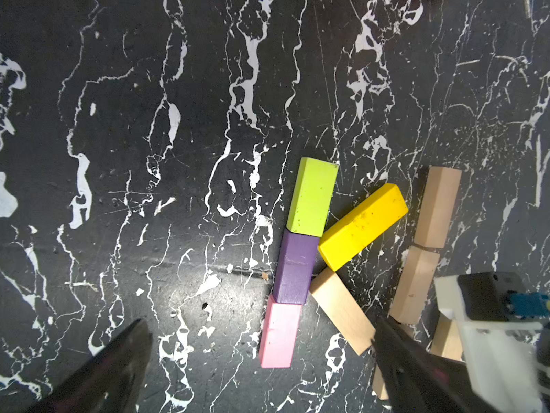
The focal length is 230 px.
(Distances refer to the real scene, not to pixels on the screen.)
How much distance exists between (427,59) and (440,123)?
5.8 centimetres

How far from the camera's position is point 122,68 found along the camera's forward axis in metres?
0.159

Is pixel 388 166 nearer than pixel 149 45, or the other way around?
pixel 149 45

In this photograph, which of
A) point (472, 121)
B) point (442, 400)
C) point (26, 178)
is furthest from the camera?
point (472, 121)

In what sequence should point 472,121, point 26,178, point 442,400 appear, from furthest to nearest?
point 472,121 > point 26,178 > point 442,400

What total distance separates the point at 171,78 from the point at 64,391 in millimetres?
175

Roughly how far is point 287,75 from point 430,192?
176mm

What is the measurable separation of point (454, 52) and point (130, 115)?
294mm

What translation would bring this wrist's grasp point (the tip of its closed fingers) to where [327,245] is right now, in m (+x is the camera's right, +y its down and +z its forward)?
(0.050, -0.016, 0.113)

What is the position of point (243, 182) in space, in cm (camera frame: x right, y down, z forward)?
(-2.7, -1.9, 19.5)

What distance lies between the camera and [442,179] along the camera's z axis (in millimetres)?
229

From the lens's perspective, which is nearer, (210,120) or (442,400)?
(442,400)

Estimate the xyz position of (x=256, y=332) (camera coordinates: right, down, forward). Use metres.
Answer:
(-0.018, 0.113, 0.222)

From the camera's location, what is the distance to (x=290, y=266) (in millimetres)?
203

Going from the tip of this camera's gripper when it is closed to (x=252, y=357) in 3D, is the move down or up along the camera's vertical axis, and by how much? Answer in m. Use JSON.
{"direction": "down", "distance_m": 0.089}

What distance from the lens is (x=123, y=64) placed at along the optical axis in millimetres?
158

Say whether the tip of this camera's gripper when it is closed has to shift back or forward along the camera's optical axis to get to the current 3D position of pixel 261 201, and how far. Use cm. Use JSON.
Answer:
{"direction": "forward", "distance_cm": 10.6}

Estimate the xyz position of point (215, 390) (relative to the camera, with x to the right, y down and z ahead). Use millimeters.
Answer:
(-58, 165, 222)

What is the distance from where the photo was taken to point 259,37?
0.179 metres

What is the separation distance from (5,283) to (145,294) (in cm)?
9.6

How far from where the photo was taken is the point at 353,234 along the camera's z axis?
0.213 meters

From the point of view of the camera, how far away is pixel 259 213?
0.666 feet

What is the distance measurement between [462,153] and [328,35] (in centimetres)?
18.0

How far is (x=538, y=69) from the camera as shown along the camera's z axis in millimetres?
255

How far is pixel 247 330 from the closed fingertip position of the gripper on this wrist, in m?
0.139

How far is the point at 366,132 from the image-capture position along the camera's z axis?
21.6 centimetres

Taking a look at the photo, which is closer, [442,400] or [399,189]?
[442,400]
